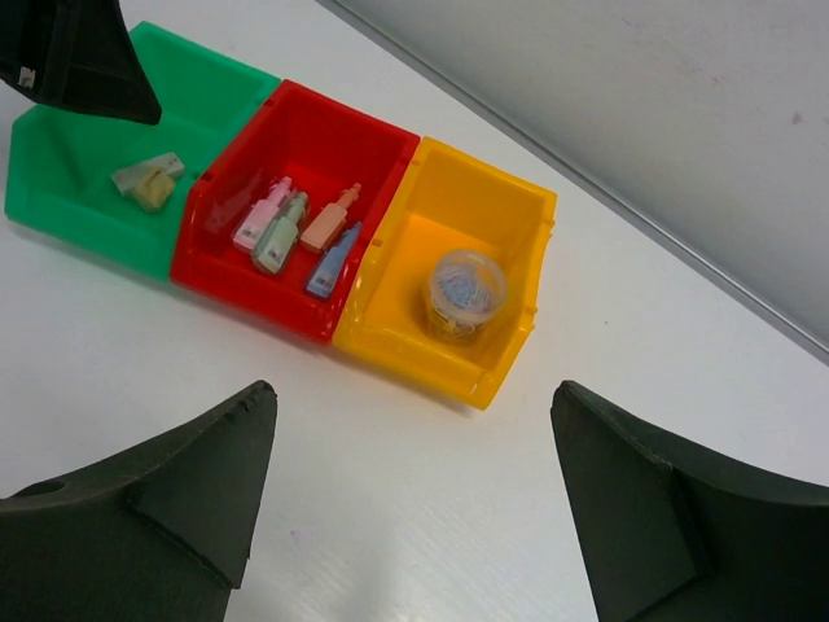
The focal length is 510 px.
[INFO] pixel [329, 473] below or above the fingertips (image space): Below.
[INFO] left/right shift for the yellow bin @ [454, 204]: 3.3 cm right.
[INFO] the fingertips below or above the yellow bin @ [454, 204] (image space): Below.
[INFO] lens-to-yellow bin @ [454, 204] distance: 43.7 cm.
